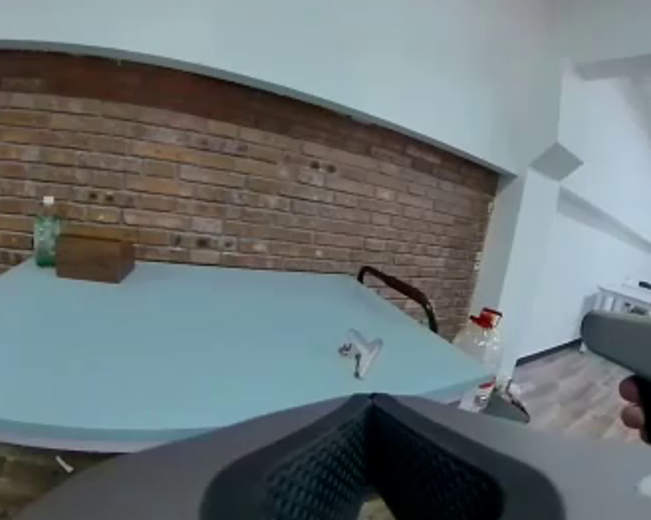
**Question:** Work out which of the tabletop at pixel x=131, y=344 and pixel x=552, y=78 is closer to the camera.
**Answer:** tabletop at pixel x=131, y=344

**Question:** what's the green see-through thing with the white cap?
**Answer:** It's a plastic bottle.

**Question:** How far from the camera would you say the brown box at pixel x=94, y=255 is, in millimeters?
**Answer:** 710

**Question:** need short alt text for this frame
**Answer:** Pale blue table against a brick wall

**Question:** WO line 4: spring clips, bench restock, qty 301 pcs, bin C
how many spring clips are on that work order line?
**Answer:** 301 pcs

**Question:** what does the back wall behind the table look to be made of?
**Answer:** Brick

